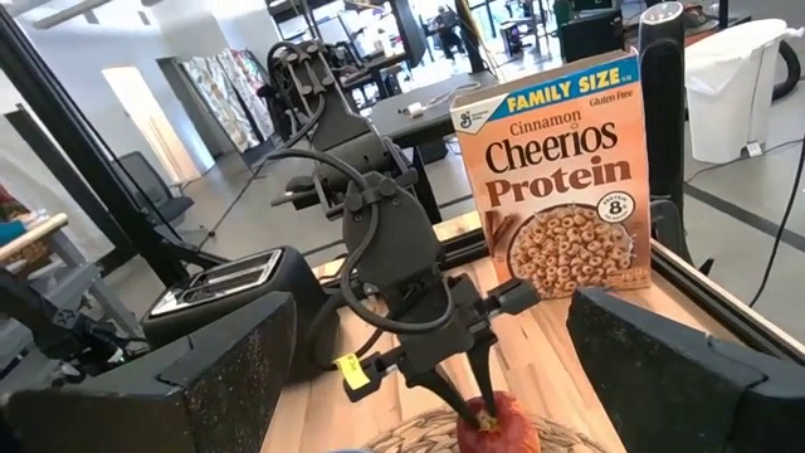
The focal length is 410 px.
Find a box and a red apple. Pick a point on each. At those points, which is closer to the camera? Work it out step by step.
Box: pixel (549, 127), depth ≈ 46.4 cm
Red apple: pixel (507, 433), depth ≈ 35.1 cm
Compare the depths: 35.1 < 46.4
Closer to the camera: red apple
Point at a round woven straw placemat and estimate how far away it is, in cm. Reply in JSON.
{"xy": [423, 434], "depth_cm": 46.1}
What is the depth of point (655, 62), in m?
1.325
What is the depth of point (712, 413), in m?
0.064
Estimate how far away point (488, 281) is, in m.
0.675
